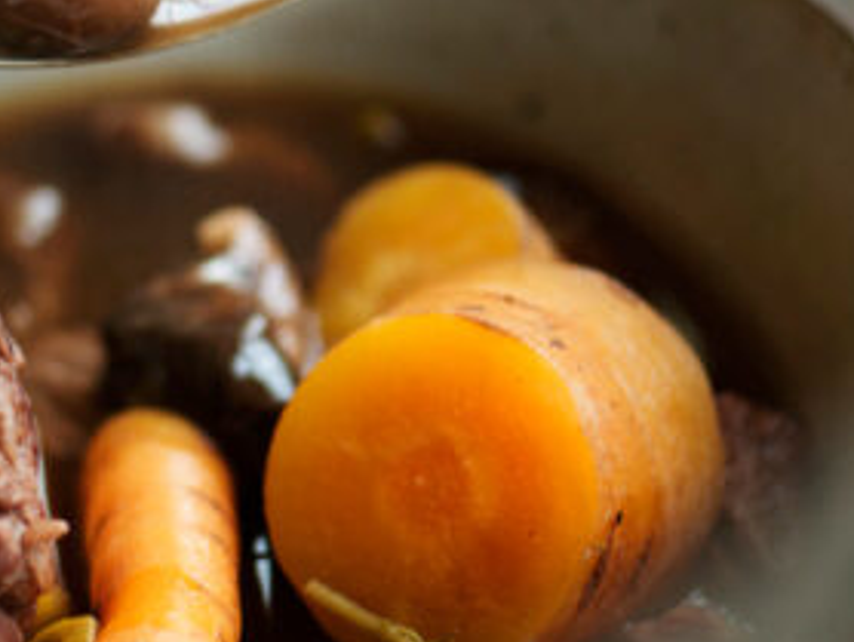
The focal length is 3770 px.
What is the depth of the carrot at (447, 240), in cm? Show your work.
Edge pixels: (314, 312), (540, 223)
Actual span ≈ 2.4 cm
Apparent span = √((540 - 314)² + (312 - 223)²) = 243 px
Distance = focal length × actual span / apparent span = 3770 × 2.4 / 243 = 37.2 cm
